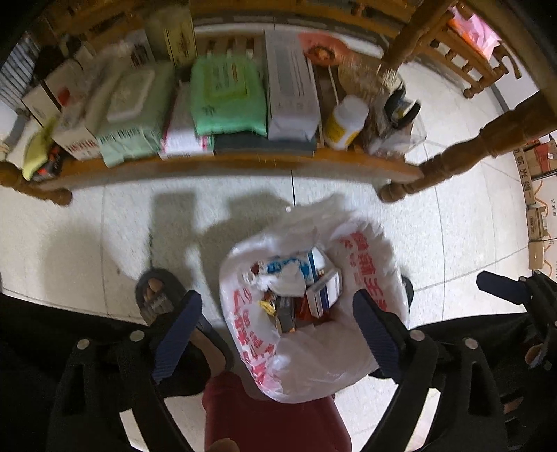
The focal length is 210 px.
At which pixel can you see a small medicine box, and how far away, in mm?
(327,294), 378 mm

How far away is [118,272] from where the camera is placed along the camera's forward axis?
0.409 meters

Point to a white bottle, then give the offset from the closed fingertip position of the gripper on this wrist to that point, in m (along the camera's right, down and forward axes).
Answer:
(346, 123), offset (0.097, -0.186, 0.124)

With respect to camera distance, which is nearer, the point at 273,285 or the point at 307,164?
the point at 307,164

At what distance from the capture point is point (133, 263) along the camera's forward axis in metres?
0.418

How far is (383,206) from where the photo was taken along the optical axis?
0.516 metres

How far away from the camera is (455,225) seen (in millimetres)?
556

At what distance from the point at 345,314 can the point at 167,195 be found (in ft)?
1.512

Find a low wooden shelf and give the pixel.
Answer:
[244, 163]

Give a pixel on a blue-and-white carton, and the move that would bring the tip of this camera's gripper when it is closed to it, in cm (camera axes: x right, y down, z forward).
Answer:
(296, 266), offset (3.7, 2.7, 26.4)

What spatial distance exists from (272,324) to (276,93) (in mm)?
365

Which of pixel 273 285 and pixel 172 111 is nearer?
pixel 172 111

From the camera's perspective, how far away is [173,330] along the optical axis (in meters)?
0.079

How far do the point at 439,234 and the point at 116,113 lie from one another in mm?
841

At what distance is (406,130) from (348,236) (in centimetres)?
20.7

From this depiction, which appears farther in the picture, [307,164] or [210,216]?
[210,216]

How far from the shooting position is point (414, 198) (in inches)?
21.12

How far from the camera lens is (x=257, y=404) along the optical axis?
0.306 m

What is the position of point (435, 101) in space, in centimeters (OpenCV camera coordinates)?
(72.9, -60.9, 62.8)

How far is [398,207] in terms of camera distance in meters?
0.523

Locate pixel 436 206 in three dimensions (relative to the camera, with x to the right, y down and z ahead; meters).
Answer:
(0.519, -0.088, 0.548)
